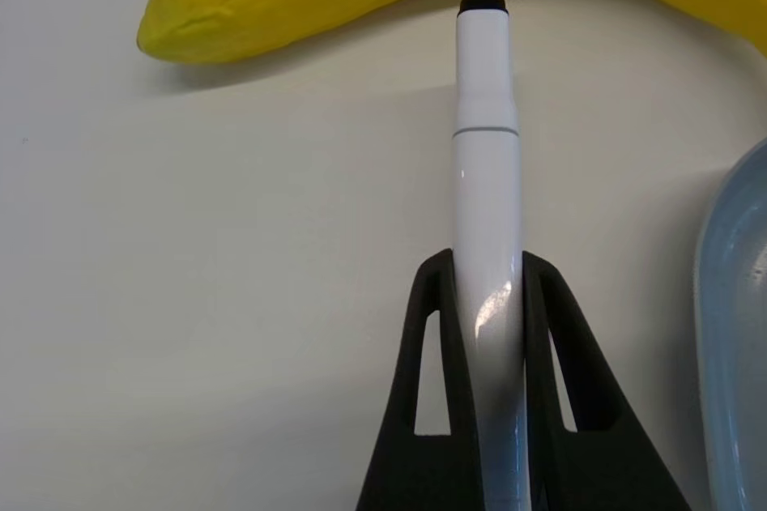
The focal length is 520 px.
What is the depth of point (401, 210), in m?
0.161
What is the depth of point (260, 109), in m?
0.171
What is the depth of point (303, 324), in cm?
15.8
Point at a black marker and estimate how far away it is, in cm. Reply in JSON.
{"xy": [487, 189], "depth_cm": 11.7}
